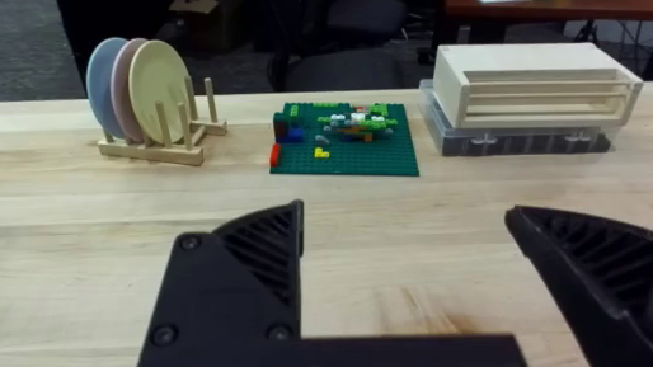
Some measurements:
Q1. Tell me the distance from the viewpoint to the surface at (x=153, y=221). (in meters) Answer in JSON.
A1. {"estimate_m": 0.440}

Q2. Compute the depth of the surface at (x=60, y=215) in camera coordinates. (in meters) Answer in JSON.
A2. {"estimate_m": 0.446}

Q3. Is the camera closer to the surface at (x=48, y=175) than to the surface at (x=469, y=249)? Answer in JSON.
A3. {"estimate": false}

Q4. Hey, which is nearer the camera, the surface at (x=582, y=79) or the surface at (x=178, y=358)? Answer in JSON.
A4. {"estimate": "surface at (x=178, y=358)"}

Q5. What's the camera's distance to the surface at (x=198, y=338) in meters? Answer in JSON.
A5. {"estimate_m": 0.100}

